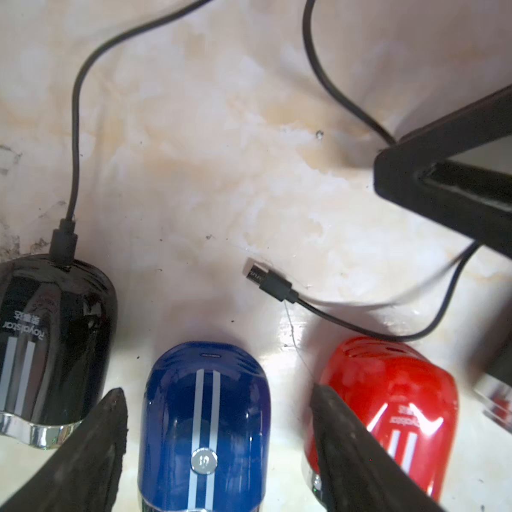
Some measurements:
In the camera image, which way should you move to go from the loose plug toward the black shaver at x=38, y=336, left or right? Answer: Left.
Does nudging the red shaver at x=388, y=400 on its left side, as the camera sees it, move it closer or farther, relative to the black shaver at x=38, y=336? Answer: Farther.
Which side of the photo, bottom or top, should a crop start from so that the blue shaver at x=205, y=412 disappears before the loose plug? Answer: Bottom.
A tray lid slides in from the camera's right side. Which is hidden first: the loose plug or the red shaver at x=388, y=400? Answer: The red shaver.
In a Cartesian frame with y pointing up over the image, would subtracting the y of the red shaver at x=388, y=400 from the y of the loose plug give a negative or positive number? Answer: Positive.
